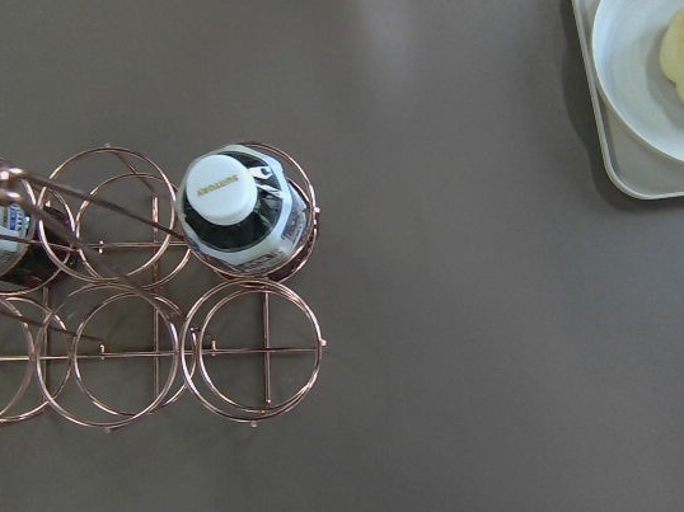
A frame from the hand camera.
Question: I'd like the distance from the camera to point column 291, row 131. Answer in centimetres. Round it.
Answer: 49

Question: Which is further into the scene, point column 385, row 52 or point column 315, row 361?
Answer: point column 385, row 52

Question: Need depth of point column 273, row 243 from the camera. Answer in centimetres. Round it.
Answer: 31

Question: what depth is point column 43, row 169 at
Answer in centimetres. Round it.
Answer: 48

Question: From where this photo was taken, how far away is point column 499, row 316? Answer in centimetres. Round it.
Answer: 48

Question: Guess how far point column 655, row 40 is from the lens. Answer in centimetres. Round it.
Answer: 51

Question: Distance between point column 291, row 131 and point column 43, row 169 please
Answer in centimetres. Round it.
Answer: 21

